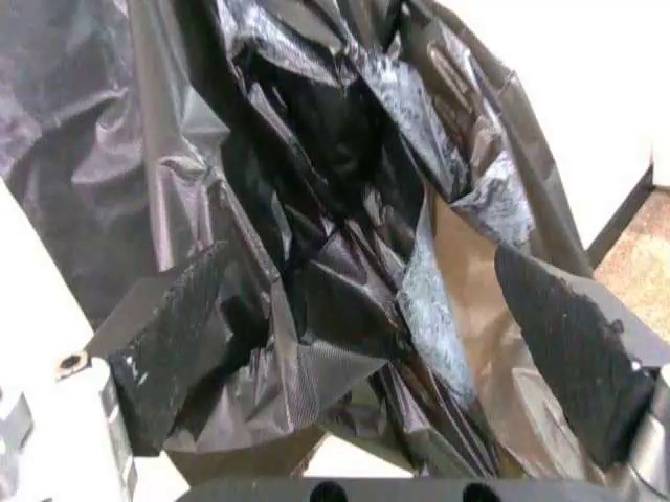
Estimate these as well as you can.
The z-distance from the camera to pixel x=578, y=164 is 0.632 m.
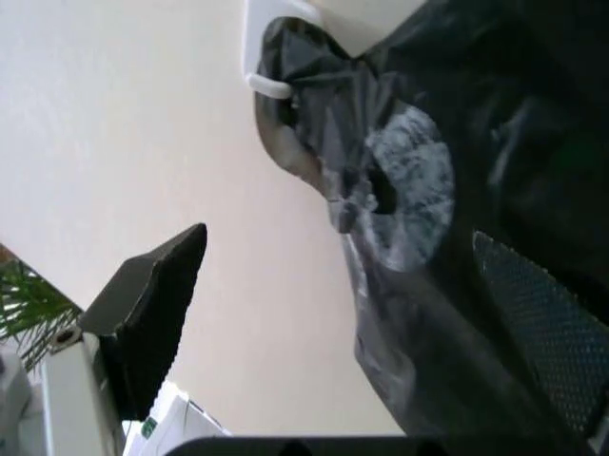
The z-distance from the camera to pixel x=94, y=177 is 0.373 m.
